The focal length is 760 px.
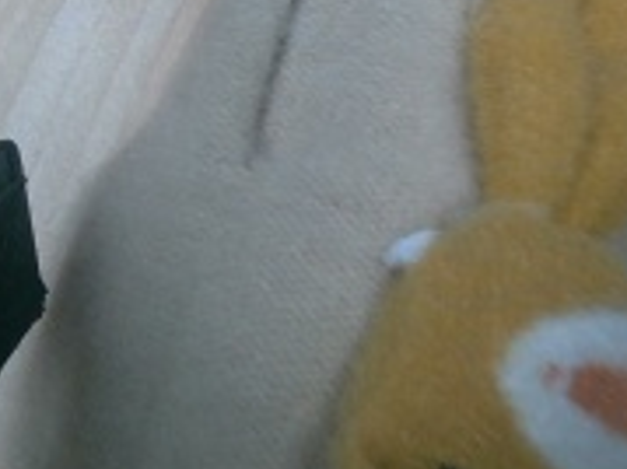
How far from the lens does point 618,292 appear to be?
79mm

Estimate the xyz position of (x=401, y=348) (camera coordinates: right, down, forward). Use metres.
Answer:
(0.009, 0.012, 0.078)

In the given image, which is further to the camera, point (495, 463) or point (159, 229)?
point (159, 229)

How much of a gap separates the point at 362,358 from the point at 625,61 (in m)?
0.057

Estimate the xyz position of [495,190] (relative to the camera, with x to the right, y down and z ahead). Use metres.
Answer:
(0.021, -0.005, 0.088)

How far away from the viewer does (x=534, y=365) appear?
0.074 m

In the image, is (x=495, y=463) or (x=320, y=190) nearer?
(x=495, y=463)

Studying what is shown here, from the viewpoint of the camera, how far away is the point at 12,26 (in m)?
0.138

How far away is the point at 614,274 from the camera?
0.081 meters

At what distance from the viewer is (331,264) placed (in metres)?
0.091

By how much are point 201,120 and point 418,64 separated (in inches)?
1.21

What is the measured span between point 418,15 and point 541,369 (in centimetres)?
4.7

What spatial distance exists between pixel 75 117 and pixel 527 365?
94 millimetres

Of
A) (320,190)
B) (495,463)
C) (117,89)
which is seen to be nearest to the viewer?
(495,463)

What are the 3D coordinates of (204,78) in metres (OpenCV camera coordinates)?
(-0.015, -0.022, 0.107)

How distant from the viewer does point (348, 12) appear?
97 millimetres

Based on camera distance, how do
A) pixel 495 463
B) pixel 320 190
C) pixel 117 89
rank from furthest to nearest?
1. pixel 117 89
2. pixel 320 190
3. pixel 495 463

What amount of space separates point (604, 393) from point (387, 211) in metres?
0.032

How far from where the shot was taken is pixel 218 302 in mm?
96

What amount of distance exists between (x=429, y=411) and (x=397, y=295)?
14 mm

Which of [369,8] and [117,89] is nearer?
[369,8]

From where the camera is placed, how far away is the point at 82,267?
0.425 ft

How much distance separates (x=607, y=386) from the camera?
7.3 centimetres
